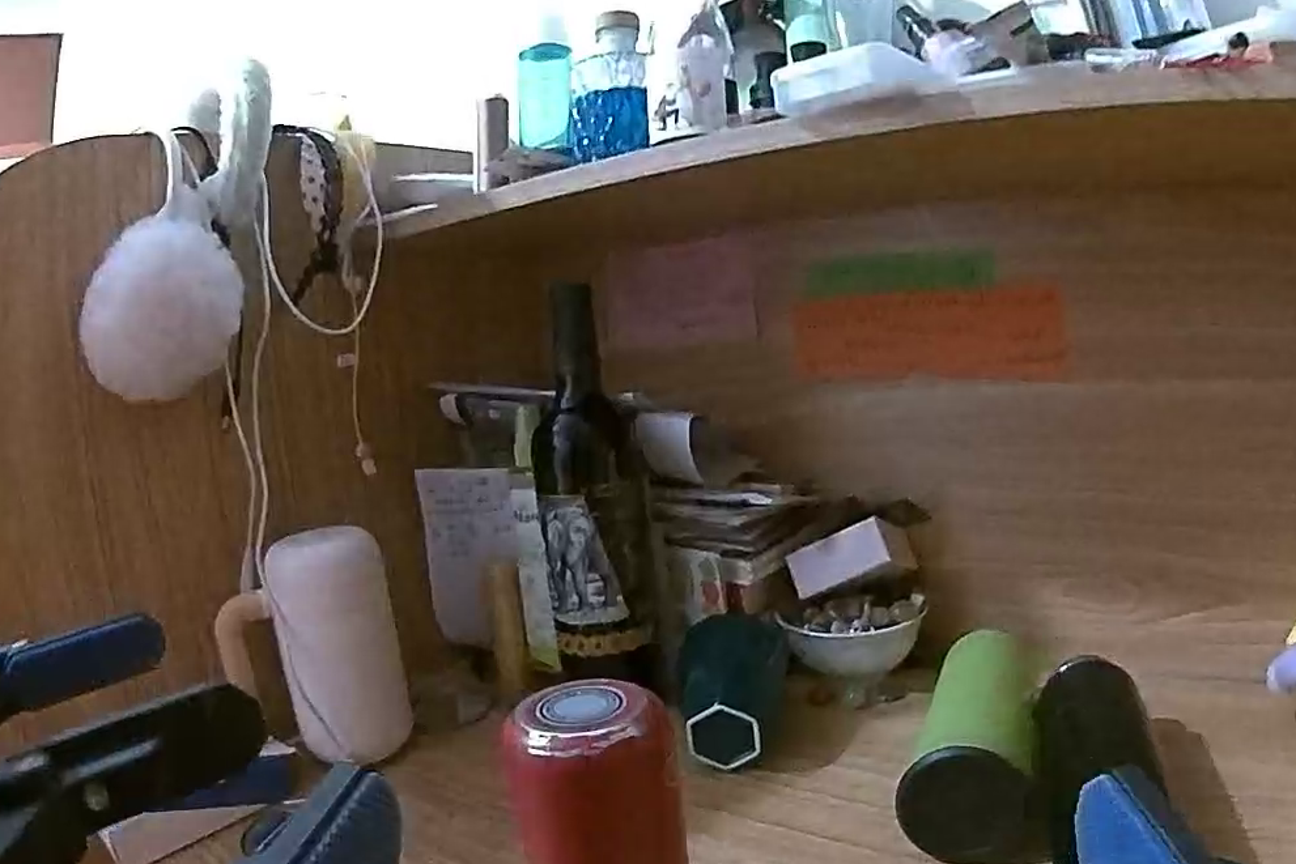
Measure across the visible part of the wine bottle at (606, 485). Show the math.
Physical size ≈ 7.2 cm
Opposite edges: (538, 495), (645, 480)
Size in pixels = sqrt((645 - 538)^2 + (495 - 480)^2) = 108 px
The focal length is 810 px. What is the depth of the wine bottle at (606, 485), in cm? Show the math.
Distance = focal length * physical size / size in pixels = 810 * 7.2 / 108 = 54.0 cm
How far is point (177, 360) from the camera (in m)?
0.398
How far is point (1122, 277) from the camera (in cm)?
48.7
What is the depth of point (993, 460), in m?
0.571
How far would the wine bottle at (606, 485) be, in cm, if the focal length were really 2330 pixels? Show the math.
Distance = focal length * physical size / size in pixels = 2330 * 7.2 / 108 = 155.3 cm
